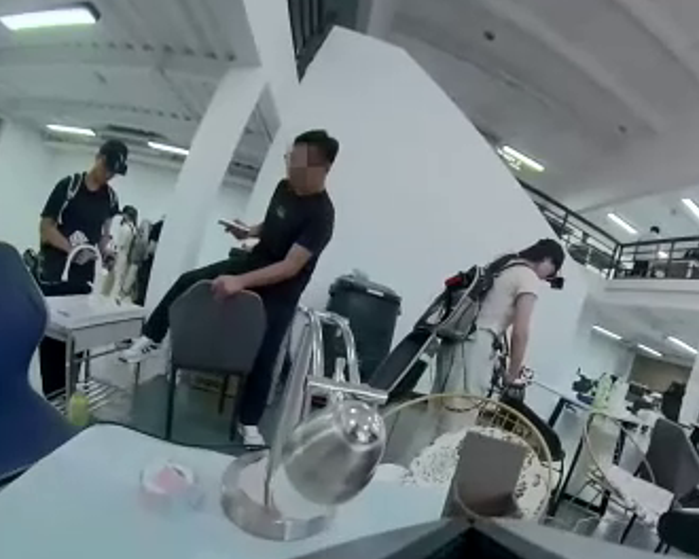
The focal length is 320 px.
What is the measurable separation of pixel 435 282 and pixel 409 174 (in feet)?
3.519

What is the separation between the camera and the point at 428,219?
3.071m

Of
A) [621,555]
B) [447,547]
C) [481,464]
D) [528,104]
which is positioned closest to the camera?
[621,555]

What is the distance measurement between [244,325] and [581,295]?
11.513 feet

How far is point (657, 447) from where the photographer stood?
0.897m

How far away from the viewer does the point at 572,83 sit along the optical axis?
4214mm

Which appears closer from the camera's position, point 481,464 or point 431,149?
point 481,464

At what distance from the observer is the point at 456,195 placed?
3.106 m

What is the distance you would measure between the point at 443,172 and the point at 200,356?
2.693 meters

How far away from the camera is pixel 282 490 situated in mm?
199

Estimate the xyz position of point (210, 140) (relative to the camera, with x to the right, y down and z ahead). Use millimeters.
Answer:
(-1019, -1001, 2397)

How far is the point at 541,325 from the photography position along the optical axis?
10.030ft

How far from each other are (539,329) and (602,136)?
4.328 meters

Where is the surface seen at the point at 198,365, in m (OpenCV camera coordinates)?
(-0.670, 0.338, 1.397)

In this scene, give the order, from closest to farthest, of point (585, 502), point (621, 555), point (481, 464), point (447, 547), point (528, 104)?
1. point (621, 555)
2. point (447, 547)
3. point (481, 464)
4. point (585, 502)
5. point (528, 104)

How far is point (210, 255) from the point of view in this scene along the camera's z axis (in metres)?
4.481

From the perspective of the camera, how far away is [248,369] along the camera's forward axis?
154.7 cm

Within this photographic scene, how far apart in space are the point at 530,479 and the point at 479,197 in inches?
117.60

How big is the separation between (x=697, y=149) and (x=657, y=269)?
2022 mm

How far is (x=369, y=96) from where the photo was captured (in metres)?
3.203

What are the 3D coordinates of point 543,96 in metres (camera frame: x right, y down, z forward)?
(3.048, -3.435, 4.801)

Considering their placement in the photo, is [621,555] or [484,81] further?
[484,81]

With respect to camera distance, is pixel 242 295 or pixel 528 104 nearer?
pixel 242 295
